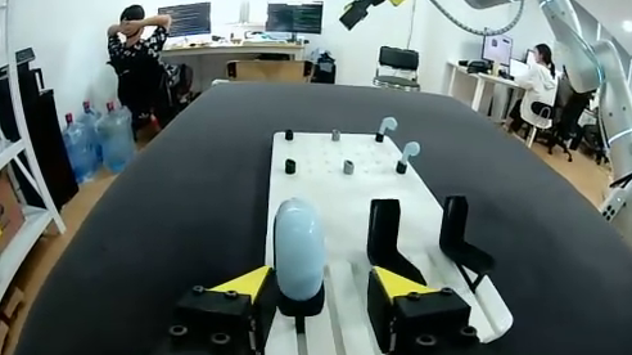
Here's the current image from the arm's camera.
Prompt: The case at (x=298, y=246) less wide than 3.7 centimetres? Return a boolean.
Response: True

